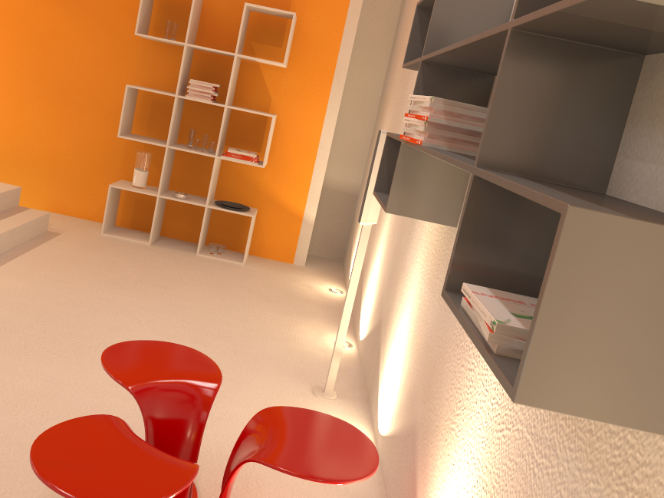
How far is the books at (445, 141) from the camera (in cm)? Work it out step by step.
Opposite edges: (403, 128), (479, 143)
Physical size ≈ 23.7 cm
Apparent size = √((479 - 403)² + (143 - 128)²) = 77 px
Focal length ≈ 680 px
Depth = focal length · physical size / apparent size = 680 · 23.7 / 77 = 209.3 cm
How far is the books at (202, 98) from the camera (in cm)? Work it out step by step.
Opposite edges: (185, 96), (215, 99)
Physical size ≈ 23.8 cm
Apparent size = √((215 - 185)² + (99 - 96)²) = 30 px
Depth = focal length · physical size / apparent size = 680 · 23.8 / 30 = 539.5 cm
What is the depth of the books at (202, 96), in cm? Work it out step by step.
Opposite edges: (186, 92), (215, 98)
Physical size ≈ 23.2 cm
Apparent size = √((215 - 186)² + (98 - 92)²) = 30 px
Depth = focal length · physical size / apparent size = 680 · 23.2 / 30 = 525.9 cm
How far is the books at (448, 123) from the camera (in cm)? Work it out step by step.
Opposite edges: (403, 117), (482, 129)
Physical size ≈ 24.5 cm
Apparent size = √((482 - 403)² + (129 - 117)²) = 80 px
Depth = focal length · physical size / apparent size = 680 · 24.5 / 80 = 208.2 cm
